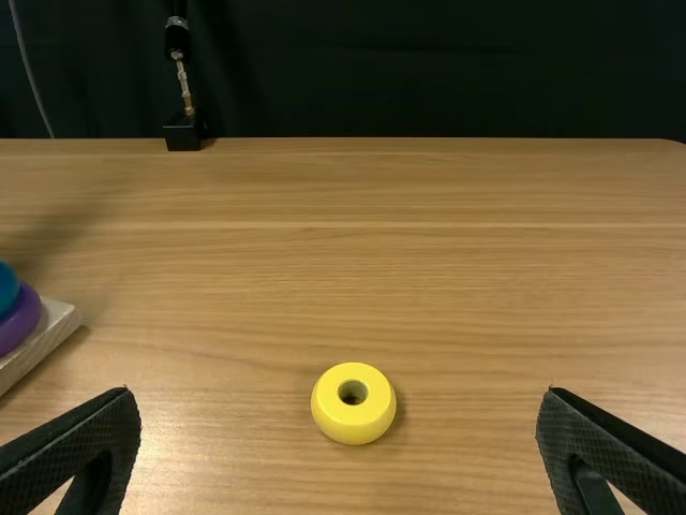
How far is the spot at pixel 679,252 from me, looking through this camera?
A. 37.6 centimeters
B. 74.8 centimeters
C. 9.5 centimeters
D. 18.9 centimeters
A.

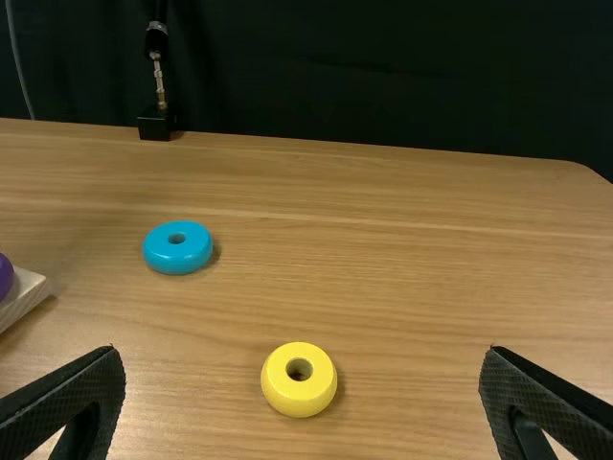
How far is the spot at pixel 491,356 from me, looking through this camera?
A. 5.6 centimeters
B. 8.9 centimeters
B.

